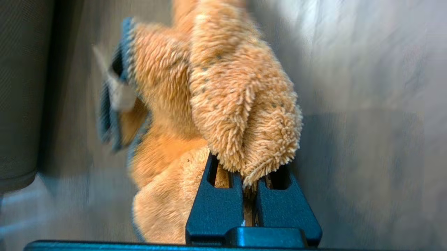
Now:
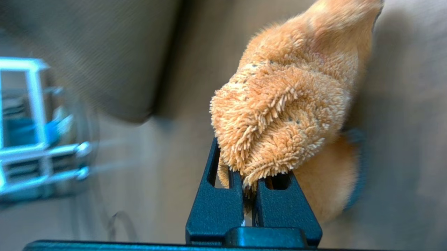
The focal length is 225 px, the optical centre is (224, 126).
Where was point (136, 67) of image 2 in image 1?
out of view
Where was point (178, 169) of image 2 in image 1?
[65, 231]
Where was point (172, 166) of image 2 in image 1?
[60, 227]
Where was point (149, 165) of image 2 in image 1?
[44, 225]
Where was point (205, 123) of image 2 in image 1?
[79, 185]
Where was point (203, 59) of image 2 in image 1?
[70, 122]
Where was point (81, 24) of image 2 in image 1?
out of view
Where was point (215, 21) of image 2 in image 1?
[74, 88]
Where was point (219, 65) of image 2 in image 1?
[81, 130]
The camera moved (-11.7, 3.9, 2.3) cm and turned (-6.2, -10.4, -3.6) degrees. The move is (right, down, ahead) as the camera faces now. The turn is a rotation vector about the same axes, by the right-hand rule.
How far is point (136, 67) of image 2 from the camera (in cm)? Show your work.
Same point in image 1: out of view, so can't triangulate
Estimated depth ≈ 29.7 cm
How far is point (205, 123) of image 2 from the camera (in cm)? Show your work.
Same point in image 1: (79, 185)
Lens distortion: small
Corrected for the turn = (79, 185) rotated by (6.2, 10.4, 3.6) degrees = (131, 148)
Disparity in x = 131 - 205 = -74 px
Pixels from centre = 131 - 224 = -93 px
Depth = (focal length × move right - pixels from centre × move ahead) / disparity = (225 × (-11.7) - (-93) × 2.3) / (-74) = (-2632.5 - (-213.9)) / (-74) = -2418.6 / (-74) = 32.7 cm
